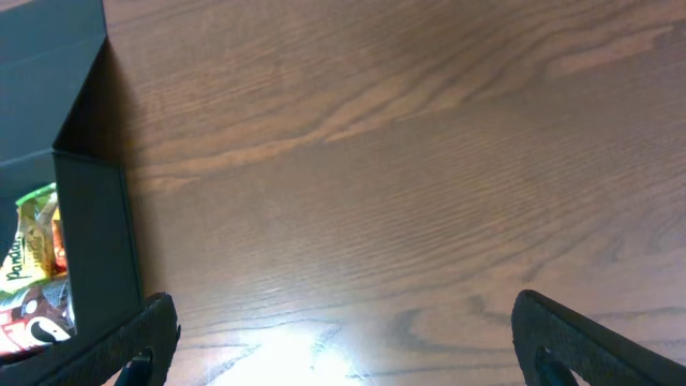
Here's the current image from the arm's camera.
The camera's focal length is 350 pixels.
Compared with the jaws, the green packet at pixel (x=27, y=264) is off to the left.
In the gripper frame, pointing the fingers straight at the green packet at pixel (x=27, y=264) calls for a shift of 29.6 cm left and 12.6 cm down.
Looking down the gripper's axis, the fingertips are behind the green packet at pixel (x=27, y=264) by 19.3 cm.
